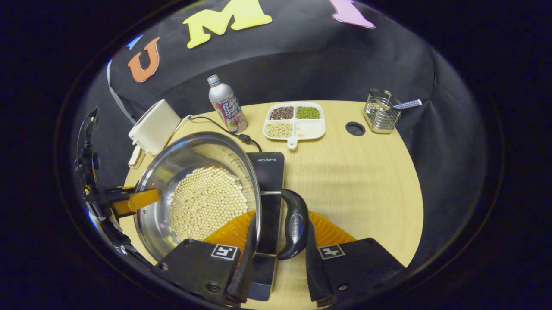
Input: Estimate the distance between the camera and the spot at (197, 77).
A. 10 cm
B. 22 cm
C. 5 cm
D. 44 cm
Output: D. 44 cm
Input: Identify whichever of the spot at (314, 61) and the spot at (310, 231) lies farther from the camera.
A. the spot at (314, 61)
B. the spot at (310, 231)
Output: A. the spot at (314, 61)
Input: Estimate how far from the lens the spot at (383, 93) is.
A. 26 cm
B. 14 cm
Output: A. 26 cm
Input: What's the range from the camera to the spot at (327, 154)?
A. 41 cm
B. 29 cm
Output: B. 29 cm
